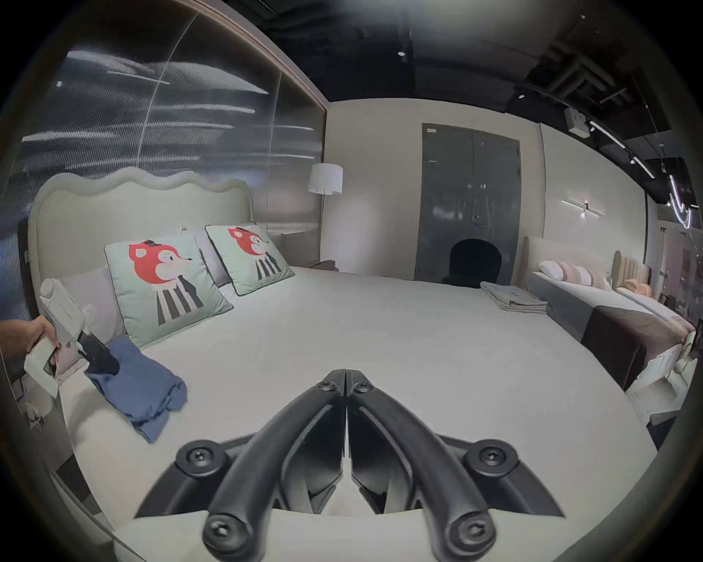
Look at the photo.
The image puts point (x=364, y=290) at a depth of 1.00 metres.
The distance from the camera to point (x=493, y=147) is 1.99 metres.
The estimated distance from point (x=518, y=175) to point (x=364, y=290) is 2.85 metres.
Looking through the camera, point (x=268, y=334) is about 0.57 metres away.
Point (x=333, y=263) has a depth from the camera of 2.02 metres.
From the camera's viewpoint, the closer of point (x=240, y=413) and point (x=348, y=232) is point (x=240, y=413).
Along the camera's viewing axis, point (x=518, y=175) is 1.98 metres out.
